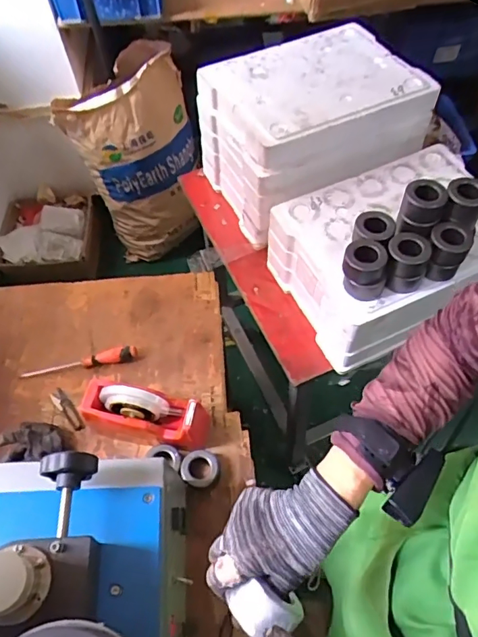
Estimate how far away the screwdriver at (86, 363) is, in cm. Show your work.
Edges: (21, 374), (137, 356)
True size across the line of sight ≈ 22.4 cm
Size in pixels = sqrt((137 - 21)^2 + (374 - 356)^2) = 117 px
Focal length ≈ 480 px
Distance = focal length * true size / size in pixels = 480 * 22.4 / 117 = 91.9 cm
